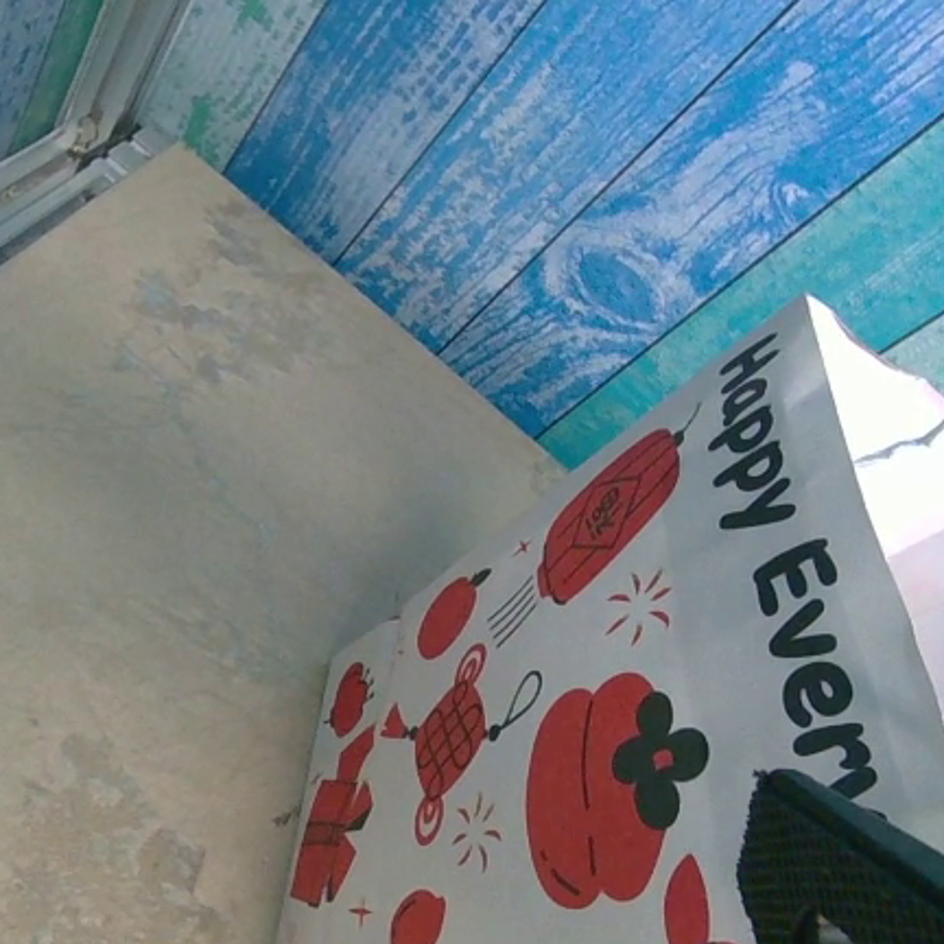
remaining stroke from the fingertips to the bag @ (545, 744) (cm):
10.8
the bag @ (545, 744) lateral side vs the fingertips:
right
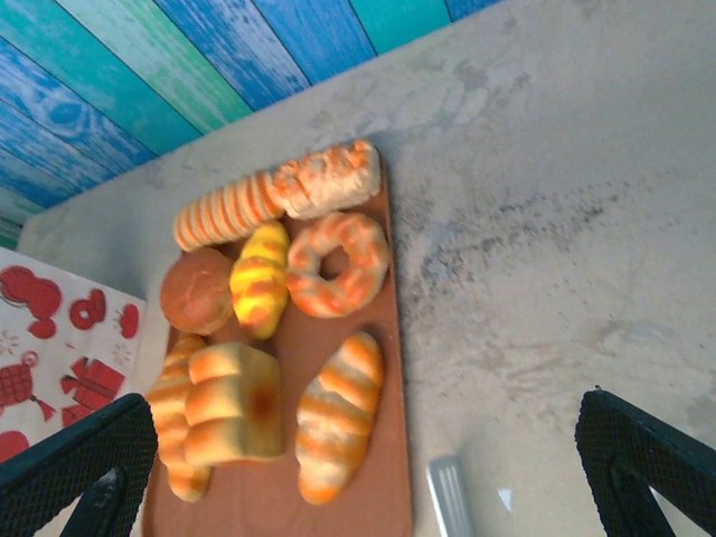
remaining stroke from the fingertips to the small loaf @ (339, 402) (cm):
17.7
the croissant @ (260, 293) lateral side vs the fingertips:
left
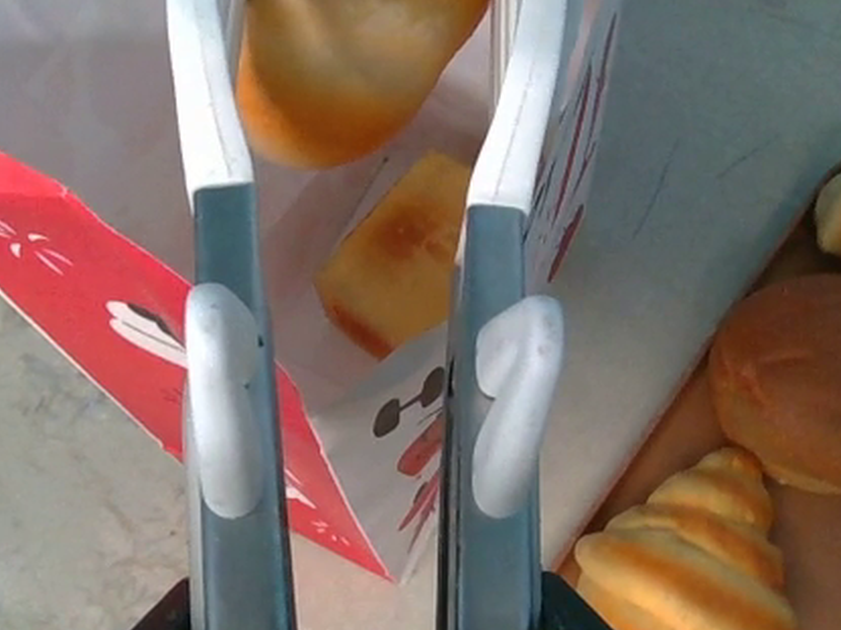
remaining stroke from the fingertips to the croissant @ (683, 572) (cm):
15.0
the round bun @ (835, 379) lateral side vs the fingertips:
right
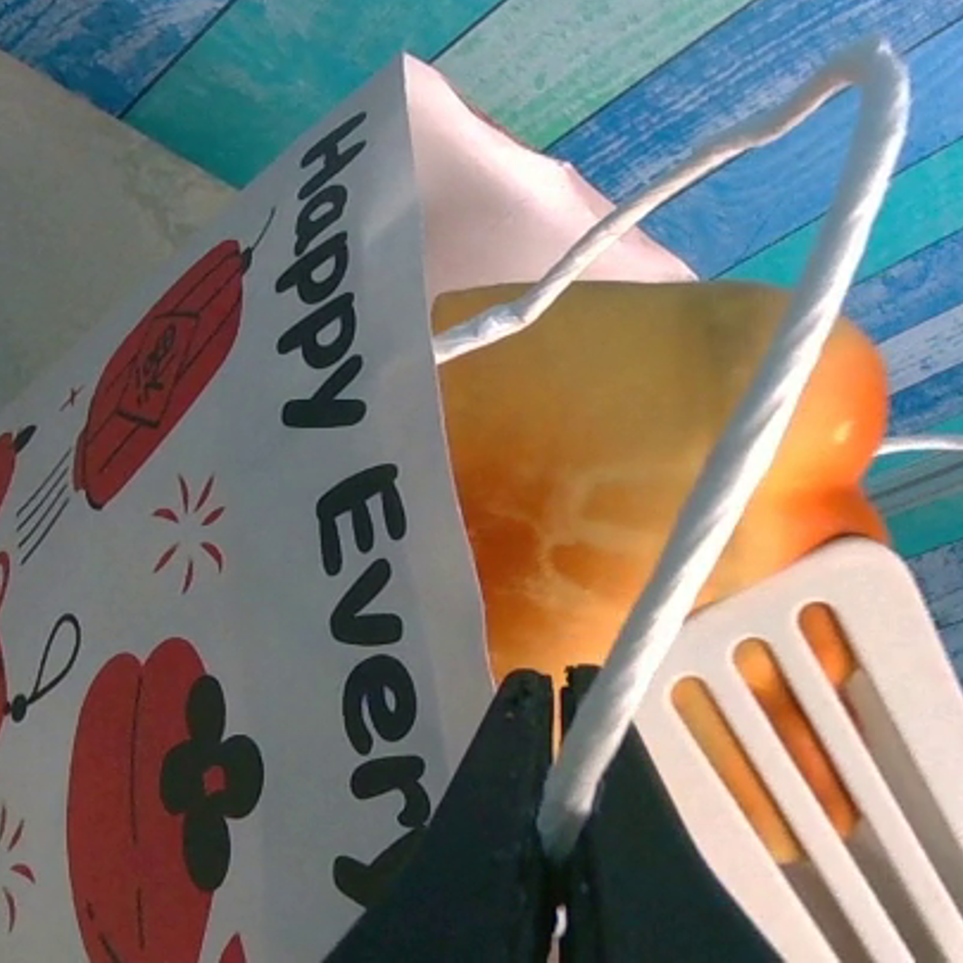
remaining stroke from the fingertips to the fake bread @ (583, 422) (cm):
6.5
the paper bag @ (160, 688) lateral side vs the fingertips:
left
